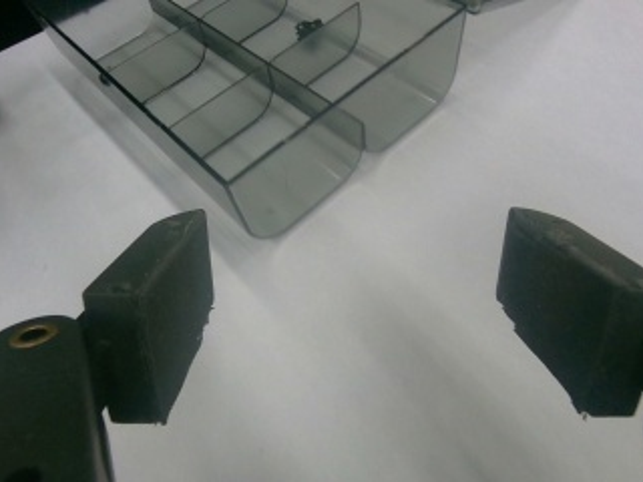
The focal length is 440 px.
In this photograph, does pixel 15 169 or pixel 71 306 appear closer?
pixel 71 306

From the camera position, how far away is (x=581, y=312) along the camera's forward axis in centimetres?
7.5

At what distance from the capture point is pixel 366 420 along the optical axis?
5.50 inches

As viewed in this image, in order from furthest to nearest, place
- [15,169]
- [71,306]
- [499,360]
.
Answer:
[15,169], [71,306], [499,360]

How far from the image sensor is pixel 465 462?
130mm

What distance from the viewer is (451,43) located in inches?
7.06

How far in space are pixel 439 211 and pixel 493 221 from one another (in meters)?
0.021

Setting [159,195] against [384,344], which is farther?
[159,195]

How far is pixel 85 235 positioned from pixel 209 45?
121 millimetres

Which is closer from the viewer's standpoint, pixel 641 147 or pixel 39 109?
pixel 641 147

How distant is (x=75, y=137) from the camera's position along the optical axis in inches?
9.03

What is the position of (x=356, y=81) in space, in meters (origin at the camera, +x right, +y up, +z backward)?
(0.018, 0.081, -0.222)

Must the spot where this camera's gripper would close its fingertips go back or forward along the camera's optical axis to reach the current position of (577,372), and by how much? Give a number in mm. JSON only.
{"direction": "back", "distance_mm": 36}

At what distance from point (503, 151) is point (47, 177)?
21.7 centimetres

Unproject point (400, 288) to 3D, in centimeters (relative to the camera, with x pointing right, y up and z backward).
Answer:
(3.0, -1.8, -16.2)

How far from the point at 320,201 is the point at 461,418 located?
99mm

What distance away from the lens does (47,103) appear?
0.814ft

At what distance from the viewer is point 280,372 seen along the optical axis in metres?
0.151

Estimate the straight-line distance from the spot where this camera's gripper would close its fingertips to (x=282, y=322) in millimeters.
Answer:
59

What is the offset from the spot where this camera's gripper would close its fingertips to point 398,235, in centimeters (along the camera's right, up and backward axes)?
(2.1, 0.8, -6.1)

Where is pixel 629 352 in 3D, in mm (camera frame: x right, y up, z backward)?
(50, -18, -70)

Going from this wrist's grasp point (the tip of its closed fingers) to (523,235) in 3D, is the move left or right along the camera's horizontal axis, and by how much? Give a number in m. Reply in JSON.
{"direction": "right", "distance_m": 0.030}

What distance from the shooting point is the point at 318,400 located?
145 millimetres

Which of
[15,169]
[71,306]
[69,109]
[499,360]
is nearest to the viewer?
[499,360]

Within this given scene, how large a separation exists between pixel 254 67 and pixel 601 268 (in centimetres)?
18.8

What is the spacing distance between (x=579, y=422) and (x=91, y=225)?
20.3 cm

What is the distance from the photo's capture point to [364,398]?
0.471 ft
